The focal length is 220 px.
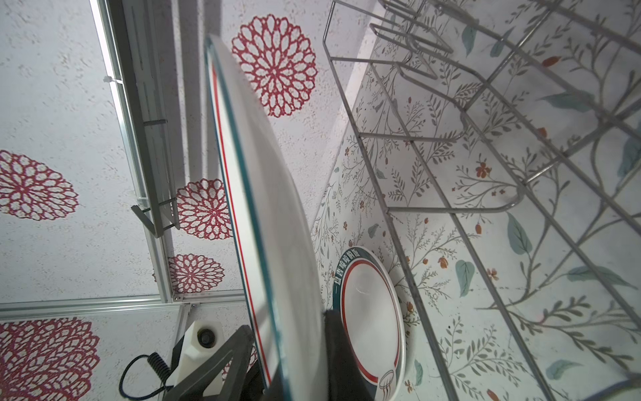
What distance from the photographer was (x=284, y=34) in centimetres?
41.0

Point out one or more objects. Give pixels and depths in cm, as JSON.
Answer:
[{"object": "rack", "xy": [486, 156], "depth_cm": 20.7}, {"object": "round plate", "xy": [371, 312], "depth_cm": 35.1}]

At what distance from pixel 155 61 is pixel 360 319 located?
1.559ft

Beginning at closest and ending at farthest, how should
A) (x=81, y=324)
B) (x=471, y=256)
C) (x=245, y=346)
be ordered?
(x=245, y=346)
(x=471, y=256)
(x=81, y=324)

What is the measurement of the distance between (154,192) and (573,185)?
523 mm

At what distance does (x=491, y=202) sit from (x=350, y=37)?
38.8 cm

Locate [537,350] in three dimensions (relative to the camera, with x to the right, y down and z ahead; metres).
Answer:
(0.159, 0.105, 0.162)

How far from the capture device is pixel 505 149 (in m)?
0.191

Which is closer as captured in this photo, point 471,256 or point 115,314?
point 471,256

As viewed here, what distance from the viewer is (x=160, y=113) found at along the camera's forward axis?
0.339 m

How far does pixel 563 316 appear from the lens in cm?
15.2

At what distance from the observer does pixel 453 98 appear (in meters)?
0.243

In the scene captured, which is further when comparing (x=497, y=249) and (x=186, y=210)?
(x=186, y=210)

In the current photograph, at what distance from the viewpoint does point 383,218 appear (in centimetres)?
34.7

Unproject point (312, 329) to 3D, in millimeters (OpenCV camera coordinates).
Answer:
(-2, 36, 64)

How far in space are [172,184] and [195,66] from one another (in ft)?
0.681

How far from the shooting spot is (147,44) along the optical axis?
28.9 cm

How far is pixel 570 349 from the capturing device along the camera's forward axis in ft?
0.483
